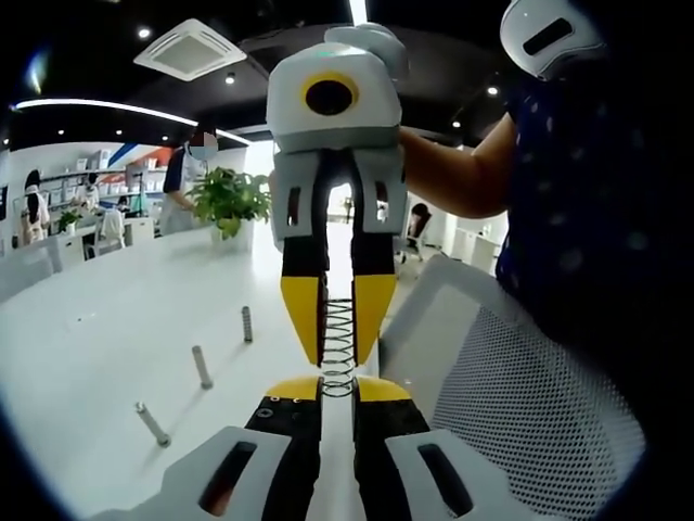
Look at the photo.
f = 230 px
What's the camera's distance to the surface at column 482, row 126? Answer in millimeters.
3269 mm.
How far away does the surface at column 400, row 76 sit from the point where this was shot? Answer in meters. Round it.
2.50 m.
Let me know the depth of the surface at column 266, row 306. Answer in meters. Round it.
0.44 m.
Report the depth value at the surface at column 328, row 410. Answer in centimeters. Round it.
22 cm.
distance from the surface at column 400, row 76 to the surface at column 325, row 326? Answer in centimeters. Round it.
390 cm.
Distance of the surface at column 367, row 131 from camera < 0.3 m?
Yes.
